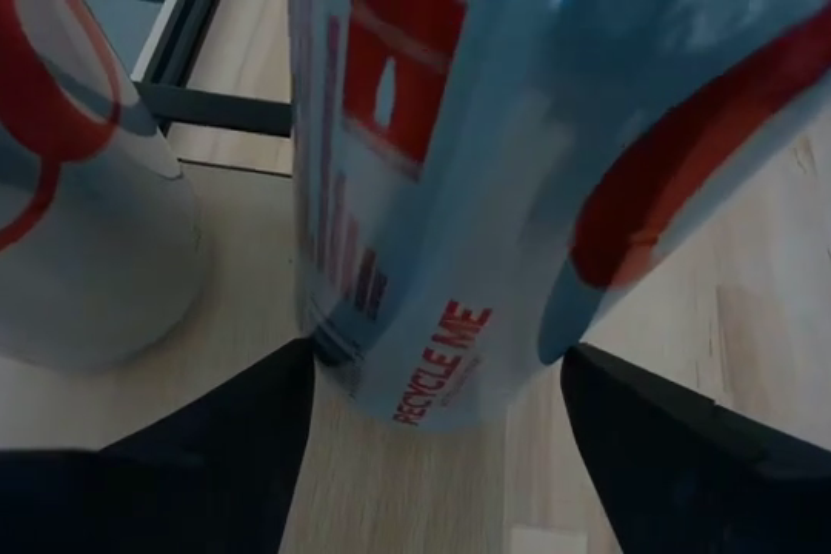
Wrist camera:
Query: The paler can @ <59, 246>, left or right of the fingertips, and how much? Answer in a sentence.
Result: Relative to the jaws, the side-to-side position of the paler can @ <59, 246> is 70 mm left.
